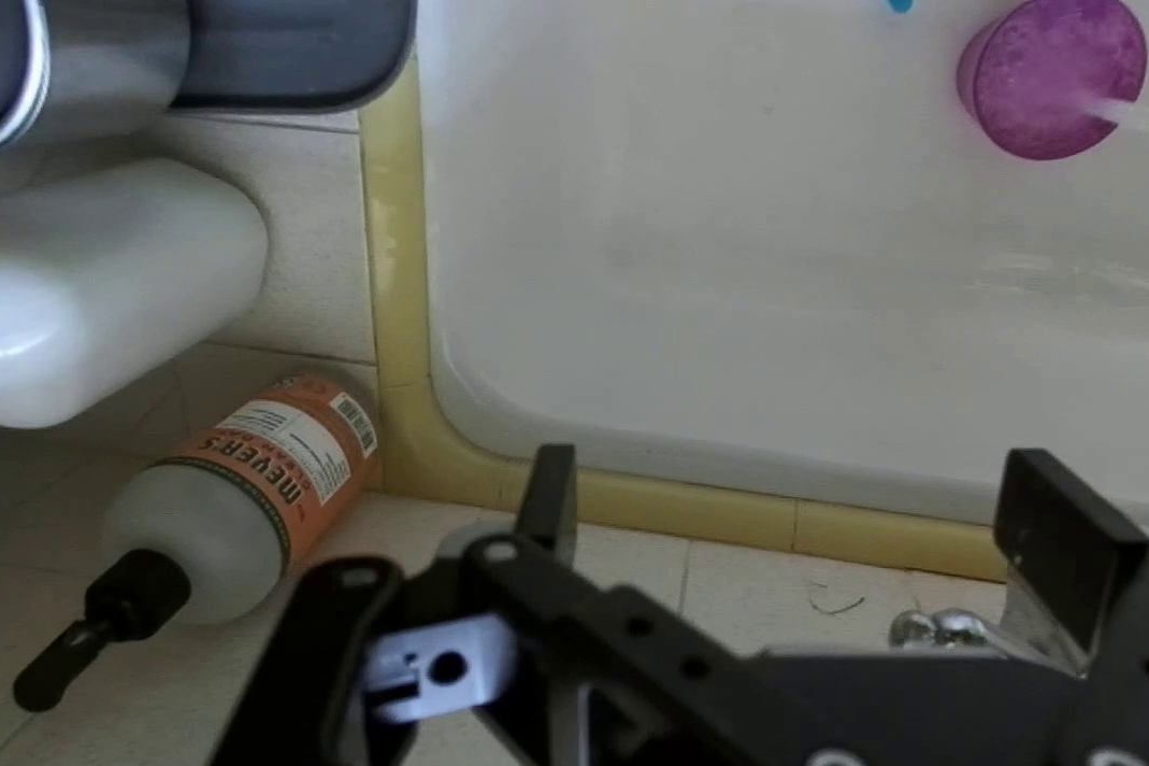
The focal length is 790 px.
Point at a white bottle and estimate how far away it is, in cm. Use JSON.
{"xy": [100, 265], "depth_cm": 27.4}
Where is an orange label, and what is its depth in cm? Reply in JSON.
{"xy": [291, 444], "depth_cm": 33.0}
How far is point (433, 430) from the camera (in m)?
0.40
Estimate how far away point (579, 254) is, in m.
0.47
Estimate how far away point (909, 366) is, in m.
0.45
